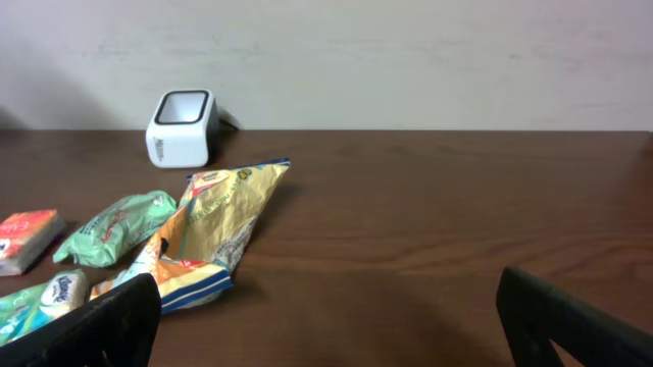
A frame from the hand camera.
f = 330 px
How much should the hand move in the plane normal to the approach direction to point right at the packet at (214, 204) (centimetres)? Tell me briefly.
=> Shift 10.5 cm to the left and 8.0 cm down.
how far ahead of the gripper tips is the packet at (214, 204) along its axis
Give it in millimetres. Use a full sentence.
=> Projected onto the approach axis, the distance from the fingertips to the packet at (214, 204) comes to 206 mm.
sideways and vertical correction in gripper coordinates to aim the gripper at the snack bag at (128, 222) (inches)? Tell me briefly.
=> Go 8.1 in to the left and 4.3 in down.
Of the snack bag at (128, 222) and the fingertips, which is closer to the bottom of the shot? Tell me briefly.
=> The fingertips are closer to the bottom edge than the snack bag at (128, 222).
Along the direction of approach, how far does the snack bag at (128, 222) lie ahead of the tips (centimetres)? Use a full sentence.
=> Ignoring sideways offset, the snack bag at (128, 222) is ahead of the fingertips along the gripper's axis by 22.1 cm.
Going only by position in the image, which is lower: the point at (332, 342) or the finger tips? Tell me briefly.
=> In the image, the point at (332, 342) appears lower than the finger tips.
